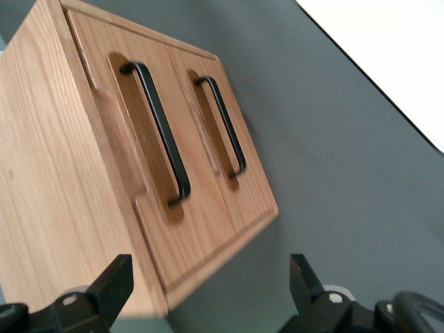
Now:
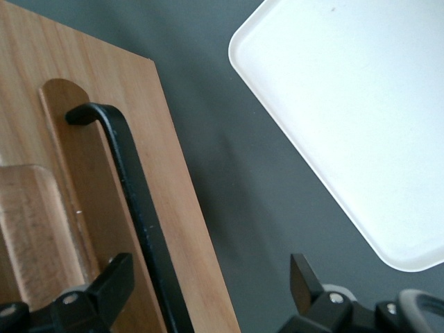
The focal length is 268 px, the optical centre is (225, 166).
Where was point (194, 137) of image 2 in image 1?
[263, 73]
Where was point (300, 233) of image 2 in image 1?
[362, 143]
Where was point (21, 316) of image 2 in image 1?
on the gripper
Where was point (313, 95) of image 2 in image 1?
[372, 18]
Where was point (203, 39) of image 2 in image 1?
out of view
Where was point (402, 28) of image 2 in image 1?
out of view
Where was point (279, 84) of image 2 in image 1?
[340, 14]
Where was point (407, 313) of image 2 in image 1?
on the gripper
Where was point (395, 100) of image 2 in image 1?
out of view
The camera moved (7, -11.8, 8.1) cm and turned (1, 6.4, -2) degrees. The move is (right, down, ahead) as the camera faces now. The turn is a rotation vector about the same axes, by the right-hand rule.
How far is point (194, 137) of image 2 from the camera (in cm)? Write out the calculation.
In image 1: (263, 73)
Lens distortion: small
Without the rotation = (263, 73) rotated by (-1, -6.4, 2) degrees = (236, 80)
Disparity in y = 80 − 137 = -57 px
Pixels from centre = 80 − 166 = -86 px
Depth = (focal length × move down − pixels from centre × move ahead) / disparity = (268 × (-11.8) − (-86) × 8.1) / (-57) = (-3162.4 − (-696.6)) / (-57) = -2465.8 / (-57) = 43.3 cm
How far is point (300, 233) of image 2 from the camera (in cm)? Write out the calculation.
In image 1: (362, 143)
Lens distortion: small
Without the rotation = (362, 143) rotated by (-1, -6.4, 2) degrees = (327, 153)
Disparity in y = 153 − 233 = -80 px
Pixels from centre = 153 − 166 = -13 px
Depth = (focal length × move down − pixels from centre × move ahead) / disparity = (268 × (-11.8) − (-13) × 8.1) / (-80) = (-3162.4 − (-105.3)) / (-80) = -3057.1 / (-80) = 38.2 cm
